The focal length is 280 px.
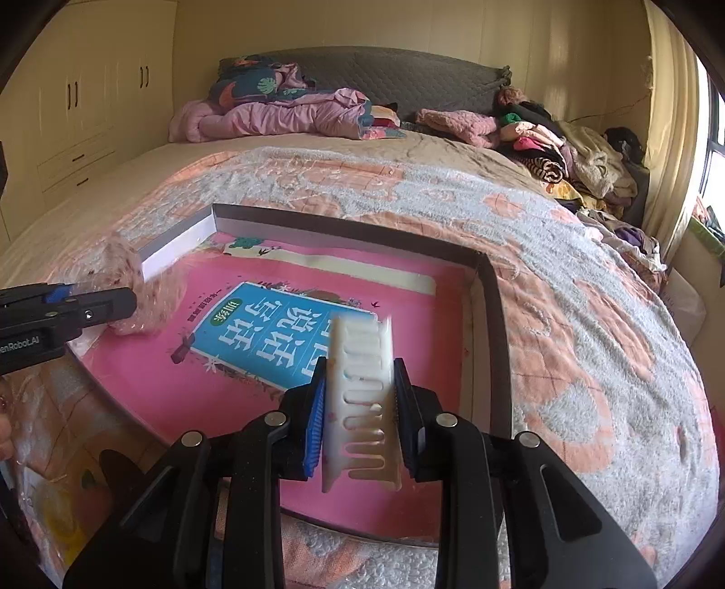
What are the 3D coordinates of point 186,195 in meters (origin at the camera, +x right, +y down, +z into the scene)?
(-0.313, -0.184, 0.408)

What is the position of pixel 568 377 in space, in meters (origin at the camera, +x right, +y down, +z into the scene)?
(0.162, 0.062, 0.165)

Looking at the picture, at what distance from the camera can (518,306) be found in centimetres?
22.9

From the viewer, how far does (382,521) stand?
10.0 cm

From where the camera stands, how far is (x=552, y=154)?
1.05 meters

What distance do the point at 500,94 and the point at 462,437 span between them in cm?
203.8

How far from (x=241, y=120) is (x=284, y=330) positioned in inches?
50.75

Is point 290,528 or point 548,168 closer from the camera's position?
point 290,528

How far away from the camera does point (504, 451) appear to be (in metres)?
0.06

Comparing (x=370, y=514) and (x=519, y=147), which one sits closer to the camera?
(x=370, y=514)

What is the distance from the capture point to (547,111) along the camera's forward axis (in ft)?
3.98

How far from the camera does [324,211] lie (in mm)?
353

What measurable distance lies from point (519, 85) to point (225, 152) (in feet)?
6.85

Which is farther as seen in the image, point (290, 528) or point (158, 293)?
point (158, 293)

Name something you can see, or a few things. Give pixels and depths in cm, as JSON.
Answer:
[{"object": "white comb", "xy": [363, 399], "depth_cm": 9.8}]

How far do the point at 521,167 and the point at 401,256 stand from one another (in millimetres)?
1302

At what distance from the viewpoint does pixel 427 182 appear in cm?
51.0

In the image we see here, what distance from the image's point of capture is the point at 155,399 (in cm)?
13.2
